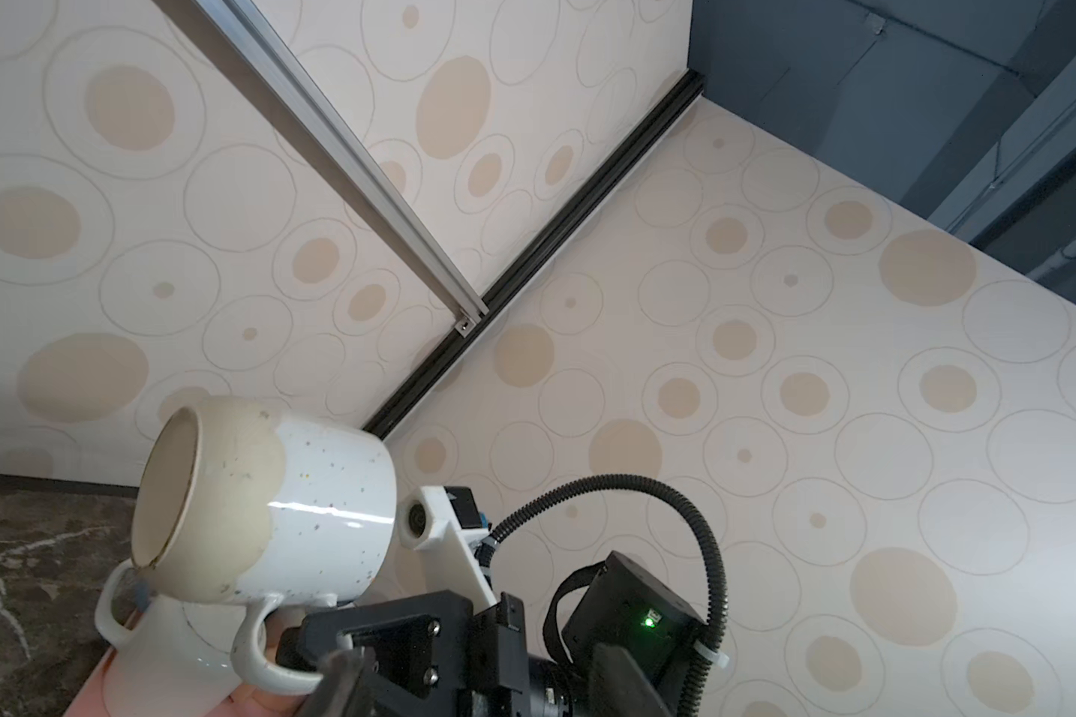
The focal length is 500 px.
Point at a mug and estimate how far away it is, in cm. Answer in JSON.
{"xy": [272, 517], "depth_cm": 21.0}
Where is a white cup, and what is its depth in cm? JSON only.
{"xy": [163, 682], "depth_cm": 36.6}
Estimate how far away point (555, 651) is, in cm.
30.9
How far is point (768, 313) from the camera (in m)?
0.72
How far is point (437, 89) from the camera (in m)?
0.53
